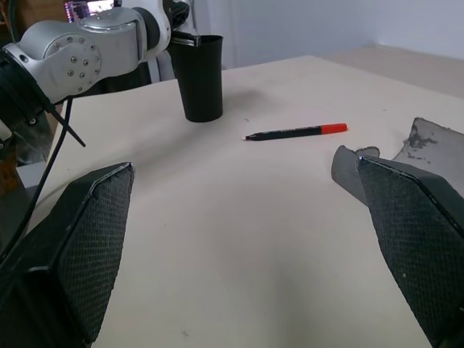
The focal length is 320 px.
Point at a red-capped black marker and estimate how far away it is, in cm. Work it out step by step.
Pixel: (336, 128)
Edges: (242, 138), (347, 127)
Size in pixels = √((347 - 242)² + (138 - 127)²) = 106 px
Physical size ≈ 13.2 cm
Distance from the camera = focal length · physical size / size in pixels = 320 · 13.2 / 106 = 39.8 cm
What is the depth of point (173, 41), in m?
0.406
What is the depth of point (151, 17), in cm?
33.6
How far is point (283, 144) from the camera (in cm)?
39.1
